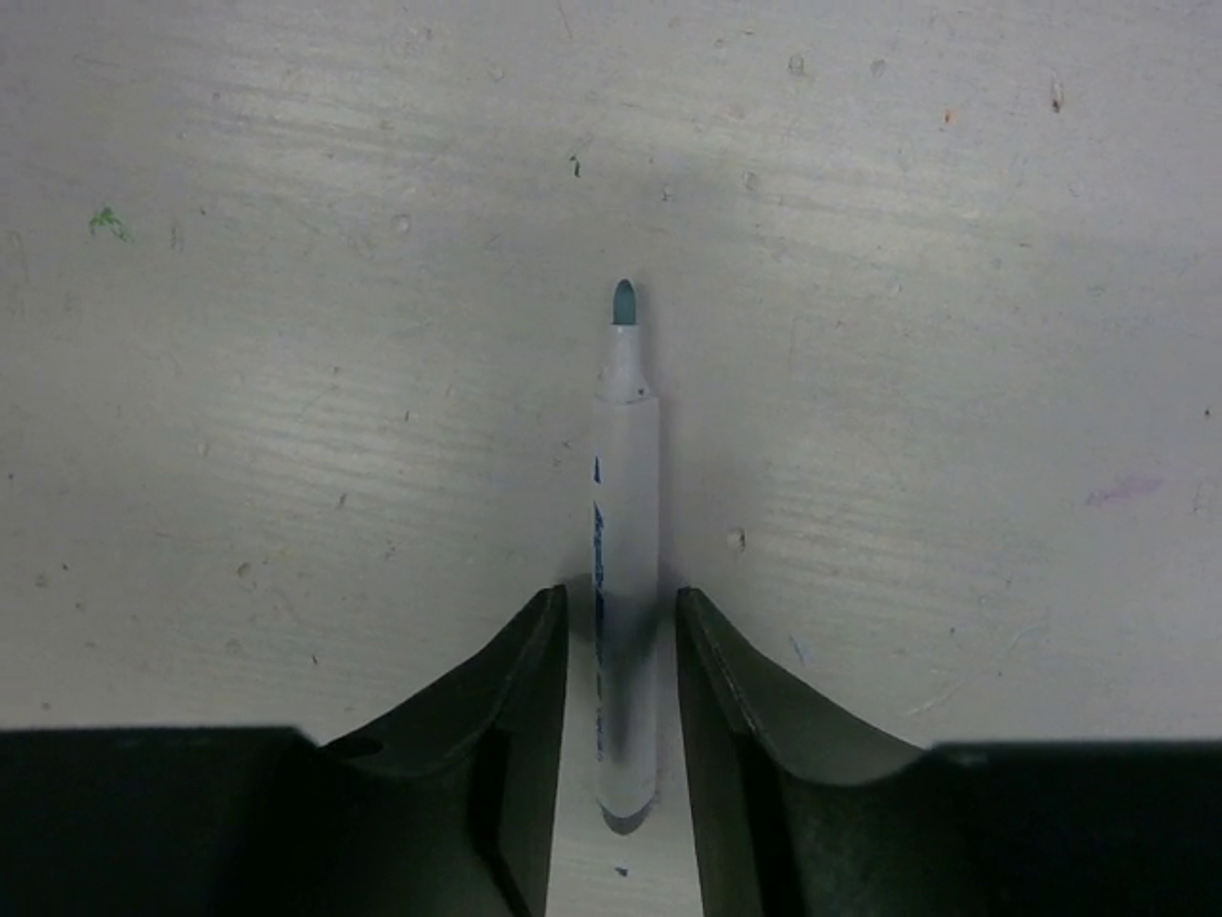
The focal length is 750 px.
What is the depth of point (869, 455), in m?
0.142
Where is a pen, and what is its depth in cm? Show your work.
Location: (625, 402)
Opposite edges: (594, 556), (657, 556)
Apparent span = 657 − 594 = 63 px
Real span ≈ 1.2 cm
Depth = focal length × real span ÷ apparent span = 750 × 1.2 ÷ 63 = 14.3 cm
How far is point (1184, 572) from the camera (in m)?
0.147
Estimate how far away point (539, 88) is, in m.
0.126
